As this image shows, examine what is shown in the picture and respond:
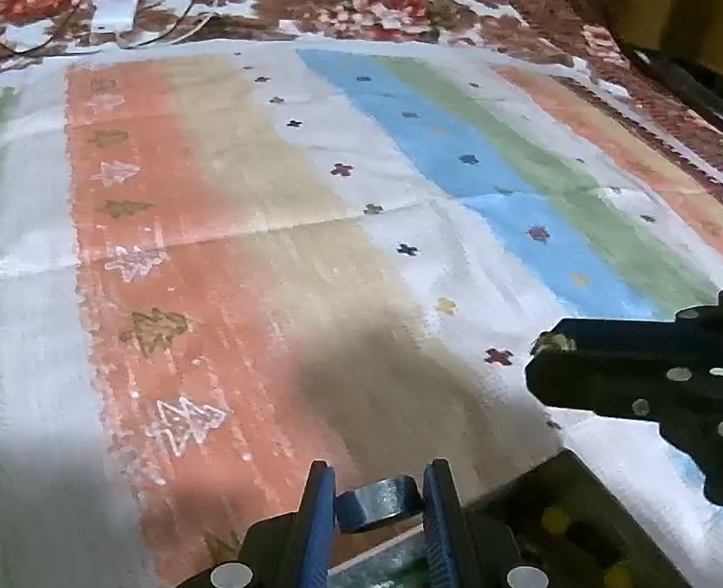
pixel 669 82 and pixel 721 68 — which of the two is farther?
pixel 669 82

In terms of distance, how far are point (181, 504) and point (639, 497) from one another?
0.812 feet

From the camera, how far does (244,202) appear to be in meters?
0.411

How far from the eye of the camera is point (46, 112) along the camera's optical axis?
1.567 feet

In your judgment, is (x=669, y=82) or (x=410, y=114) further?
(x=669, y=82)

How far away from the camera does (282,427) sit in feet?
0.869

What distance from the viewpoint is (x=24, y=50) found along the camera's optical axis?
0.606m

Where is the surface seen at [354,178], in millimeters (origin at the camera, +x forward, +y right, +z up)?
(464, -6, 102)

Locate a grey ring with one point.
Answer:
[384,504]

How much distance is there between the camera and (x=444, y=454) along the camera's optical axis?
26.9 cm

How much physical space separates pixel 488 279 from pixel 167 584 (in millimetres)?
297

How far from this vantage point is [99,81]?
54.2 centimetres

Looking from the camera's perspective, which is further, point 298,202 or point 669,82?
point 669,82

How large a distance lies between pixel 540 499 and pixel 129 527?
0.185m

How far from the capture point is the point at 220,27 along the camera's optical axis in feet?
2.384

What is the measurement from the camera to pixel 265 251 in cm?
37.1

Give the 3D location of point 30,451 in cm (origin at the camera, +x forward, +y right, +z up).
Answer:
(22.0, -16.6, -7.4)

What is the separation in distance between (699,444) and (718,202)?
0.761 meters

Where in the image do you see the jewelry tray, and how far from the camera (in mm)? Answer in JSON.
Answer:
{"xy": [576, 497], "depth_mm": 203}
